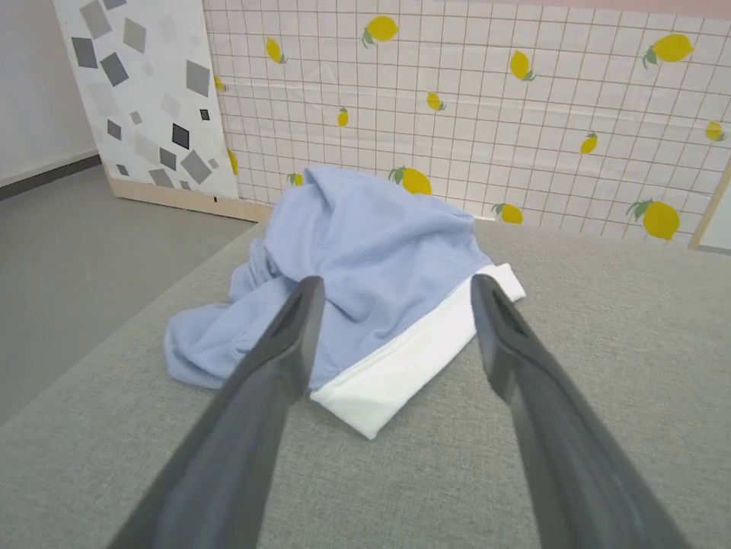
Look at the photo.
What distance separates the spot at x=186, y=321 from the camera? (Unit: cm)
Seen from the camera, the spot at x=186, y=321 lies at a depth of 25.8 centimetres.
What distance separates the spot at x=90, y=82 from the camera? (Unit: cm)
Seen from the camera, the spot at x=90, y=82 lies at a depth of 114.0 centimetres.
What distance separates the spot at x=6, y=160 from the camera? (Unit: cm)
Seen from the camera, the spot at x=6, y=160 lies at a depth of 139.7 centimetres.
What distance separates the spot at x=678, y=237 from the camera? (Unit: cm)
Seen from the camera, the spot at x=678, y=237 lies at a depth of 82.1 centimetres.
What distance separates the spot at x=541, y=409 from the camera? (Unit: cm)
Seen from the camera, the spot at x=541, y=409 lies at a depth of 6.9 centimetres.
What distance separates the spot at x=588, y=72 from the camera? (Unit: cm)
Seen from the camera, the spot at x=588, y=72 lies at a depth of 72.1 centimetres.
